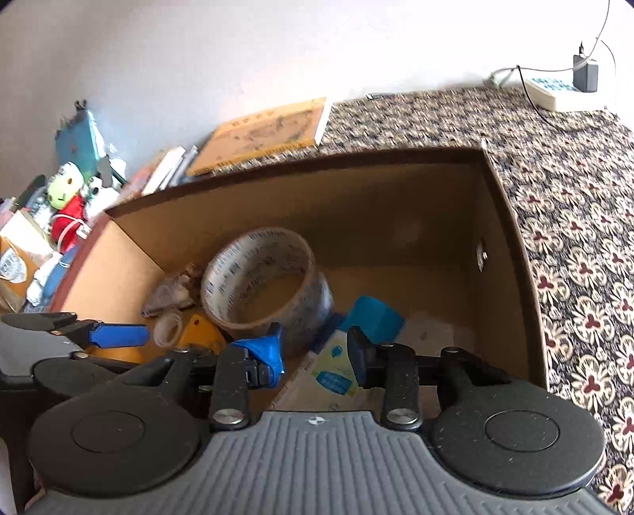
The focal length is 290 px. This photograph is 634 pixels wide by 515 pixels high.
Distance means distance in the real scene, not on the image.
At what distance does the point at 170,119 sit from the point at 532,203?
71.4cm

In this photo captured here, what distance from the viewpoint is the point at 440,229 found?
18.8 centimetres

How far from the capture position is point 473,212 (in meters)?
0.17

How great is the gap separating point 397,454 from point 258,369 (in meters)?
0.06

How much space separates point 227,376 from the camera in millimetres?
73

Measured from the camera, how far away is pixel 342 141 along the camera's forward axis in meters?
0.41

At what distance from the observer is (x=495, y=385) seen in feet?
0.20

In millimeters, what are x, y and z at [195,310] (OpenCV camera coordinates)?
(-115, 48, 258)

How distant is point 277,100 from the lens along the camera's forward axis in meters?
0.53

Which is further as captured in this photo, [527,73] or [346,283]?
[527,73]

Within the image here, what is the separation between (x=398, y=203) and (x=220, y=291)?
141 mm

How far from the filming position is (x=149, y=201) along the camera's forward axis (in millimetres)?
217

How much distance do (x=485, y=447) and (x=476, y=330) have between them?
0.476 ft

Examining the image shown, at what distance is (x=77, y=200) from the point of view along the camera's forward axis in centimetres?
51.7

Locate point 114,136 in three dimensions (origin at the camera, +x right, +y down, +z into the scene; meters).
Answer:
(-0.561, -0.336, 0.621)

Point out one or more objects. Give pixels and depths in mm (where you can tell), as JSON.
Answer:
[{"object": "patterned cloth", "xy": [575, 238]}, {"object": "big roll", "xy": [266, 277], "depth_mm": 252}, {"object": "box", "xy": [511, 222], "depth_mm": 105}, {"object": "charger", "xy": [586, 75]}, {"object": "bottle", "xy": [337, 369], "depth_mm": 173}]

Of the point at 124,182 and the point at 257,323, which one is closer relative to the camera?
the point at 257,323
